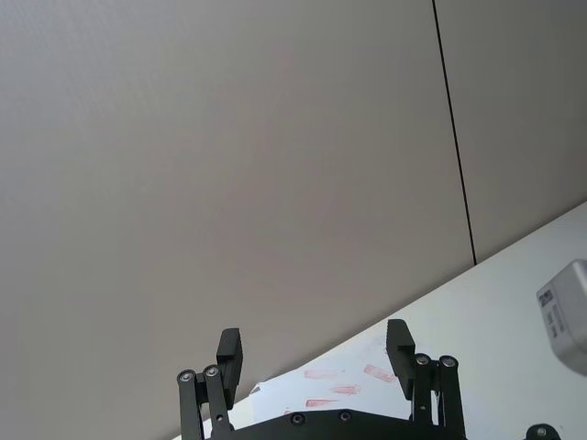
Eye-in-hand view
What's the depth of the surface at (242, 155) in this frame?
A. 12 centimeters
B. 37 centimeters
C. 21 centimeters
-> B
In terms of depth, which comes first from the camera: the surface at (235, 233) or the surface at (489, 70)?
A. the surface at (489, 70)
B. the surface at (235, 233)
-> B
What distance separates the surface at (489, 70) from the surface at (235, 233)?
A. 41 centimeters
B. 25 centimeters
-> A
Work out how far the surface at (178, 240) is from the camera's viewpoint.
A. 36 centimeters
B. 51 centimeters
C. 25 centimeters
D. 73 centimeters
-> A
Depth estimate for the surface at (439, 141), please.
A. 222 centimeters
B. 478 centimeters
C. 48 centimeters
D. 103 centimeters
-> C
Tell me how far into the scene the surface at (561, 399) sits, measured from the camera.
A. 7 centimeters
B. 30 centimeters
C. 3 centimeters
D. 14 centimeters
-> B
